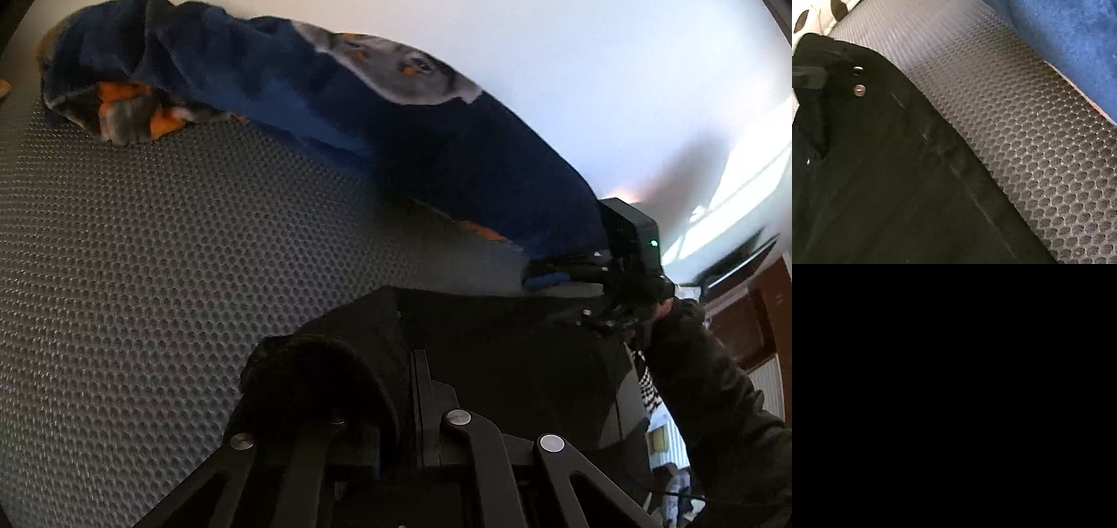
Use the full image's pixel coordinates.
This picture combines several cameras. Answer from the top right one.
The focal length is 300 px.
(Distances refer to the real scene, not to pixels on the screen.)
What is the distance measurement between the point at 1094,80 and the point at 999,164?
0.07 meters

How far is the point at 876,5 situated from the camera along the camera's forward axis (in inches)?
18.00

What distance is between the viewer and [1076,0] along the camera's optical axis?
0.09 meters

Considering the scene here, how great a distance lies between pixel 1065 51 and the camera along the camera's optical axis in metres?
0.11

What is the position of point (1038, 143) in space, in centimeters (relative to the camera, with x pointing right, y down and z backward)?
(4.4, 0.5, -15.2)

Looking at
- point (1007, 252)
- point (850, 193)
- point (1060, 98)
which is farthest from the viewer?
point (850, 193)

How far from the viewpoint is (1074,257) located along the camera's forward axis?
0.11 m

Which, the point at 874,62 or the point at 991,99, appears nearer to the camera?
the point at 991,99

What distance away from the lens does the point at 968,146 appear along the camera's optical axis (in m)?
0.18

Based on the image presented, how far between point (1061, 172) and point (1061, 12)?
76 millimetres

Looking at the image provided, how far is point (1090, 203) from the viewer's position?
0.392 feet

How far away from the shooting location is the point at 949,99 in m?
0.21

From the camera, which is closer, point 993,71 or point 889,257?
point 889,257

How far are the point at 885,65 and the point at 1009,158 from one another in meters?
0.16

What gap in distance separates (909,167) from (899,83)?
0.280ft

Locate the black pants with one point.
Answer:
(857, 220)

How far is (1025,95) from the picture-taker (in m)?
0.17

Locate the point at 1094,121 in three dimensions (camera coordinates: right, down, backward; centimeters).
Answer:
(6.9, -0.7, -13.8)
